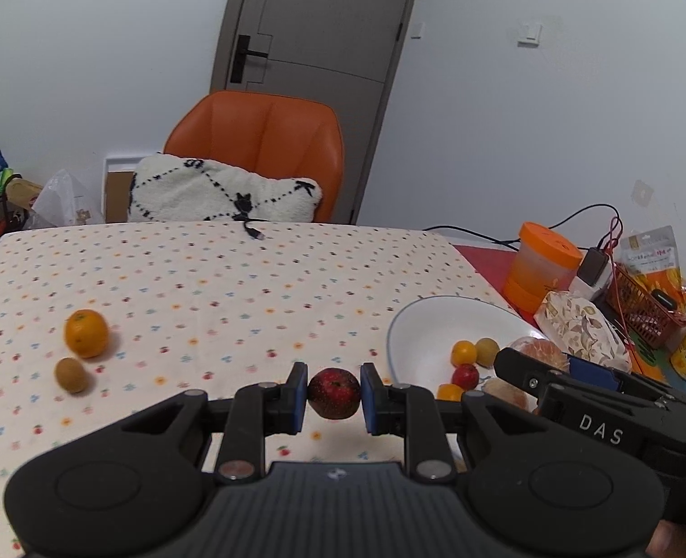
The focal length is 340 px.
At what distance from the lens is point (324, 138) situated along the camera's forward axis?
74.3 centimetres

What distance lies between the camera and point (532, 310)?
40.0 cm

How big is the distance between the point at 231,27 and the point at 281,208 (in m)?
1.031

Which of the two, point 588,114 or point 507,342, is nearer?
point 507,342

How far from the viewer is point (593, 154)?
0.636m

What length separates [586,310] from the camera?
31.1 centimetres

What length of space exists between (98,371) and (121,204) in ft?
4.465

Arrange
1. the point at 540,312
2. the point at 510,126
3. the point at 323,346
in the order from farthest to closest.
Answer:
the point at 510,126 → the point at 540,312 → the point at 323,346

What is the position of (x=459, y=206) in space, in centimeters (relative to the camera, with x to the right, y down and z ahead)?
(41.2, -25.9, 112.7)

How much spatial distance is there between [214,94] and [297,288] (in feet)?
2.288

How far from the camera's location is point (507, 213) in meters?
0.933

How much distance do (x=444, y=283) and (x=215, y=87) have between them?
1331 mm

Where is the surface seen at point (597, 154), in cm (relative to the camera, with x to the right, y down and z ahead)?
(63.8, -31.8, 62.6)

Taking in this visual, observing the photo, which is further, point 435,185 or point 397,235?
point 435,185

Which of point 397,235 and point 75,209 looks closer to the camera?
point 397,235

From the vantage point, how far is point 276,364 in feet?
0.797

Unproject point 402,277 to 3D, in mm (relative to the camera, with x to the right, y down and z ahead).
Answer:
(70, -2, 398)

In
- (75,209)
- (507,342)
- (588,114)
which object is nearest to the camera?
(507,342)

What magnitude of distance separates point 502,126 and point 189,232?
0.978 m

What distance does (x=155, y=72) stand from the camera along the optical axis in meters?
1.068

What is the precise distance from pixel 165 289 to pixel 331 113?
2.107ft

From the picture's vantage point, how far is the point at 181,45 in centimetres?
104.4

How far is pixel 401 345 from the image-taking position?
25.0 centimetres
